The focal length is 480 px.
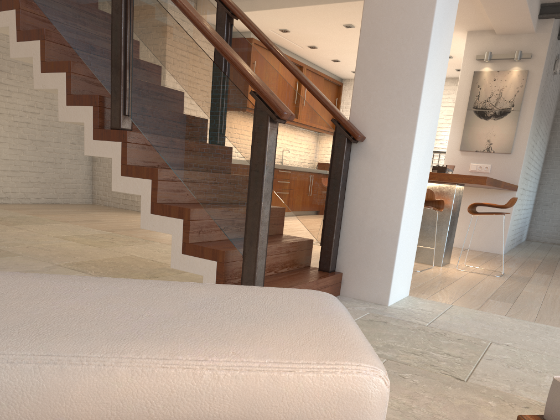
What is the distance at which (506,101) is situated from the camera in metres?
6.60

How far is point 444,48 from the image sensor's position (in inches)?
128

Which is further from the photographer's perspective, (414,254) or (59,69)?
(414,254)

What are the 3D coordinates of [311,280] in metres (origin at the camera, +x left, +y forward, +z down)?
(-0.19, 2.90, 0.43)

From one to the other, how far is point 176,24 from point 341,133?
113cm

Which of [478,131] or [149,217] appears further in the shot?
[478,131]

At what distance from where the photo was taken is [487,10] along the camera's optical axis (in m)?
5.89

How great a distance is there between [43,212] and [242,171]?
4669mm

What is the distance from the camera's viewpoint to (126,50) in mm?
2897

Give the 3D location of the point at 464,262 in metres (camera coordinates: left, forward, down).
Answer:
(-2.00, 5.20, 0.56)

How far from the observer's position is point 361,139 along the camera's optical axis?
3.14m

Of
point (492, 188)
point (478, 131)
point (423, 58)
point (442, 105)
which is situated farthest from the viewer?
point (442, 105)

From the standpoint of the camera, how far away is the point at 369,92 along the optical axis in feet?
10.4

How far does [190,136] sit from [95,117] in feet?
2.33

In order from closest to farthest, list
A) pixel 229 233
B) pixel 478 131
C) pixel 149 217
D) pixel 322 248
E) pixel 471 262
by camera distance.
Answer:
1. pixel 229 233
2. pixel 149 217
3. pixel 322 248
4. pixel 471 262
5. pixel 478 131

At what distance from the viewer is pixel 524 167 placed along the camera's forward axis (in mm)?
6754

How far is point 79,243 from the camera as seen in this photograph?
170 inches

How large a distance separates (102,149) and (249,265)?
1223 mm

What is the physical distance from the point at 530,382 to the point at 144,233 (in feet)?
13.7

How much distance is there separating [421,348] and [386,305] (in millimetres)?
792

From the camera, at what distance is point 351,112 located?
323 cm

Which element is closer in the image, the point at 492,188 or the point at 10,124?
the point at 492,188

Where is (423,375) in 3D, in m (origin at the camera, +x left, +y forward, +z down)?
(-0.61, 1.96, 0.69)
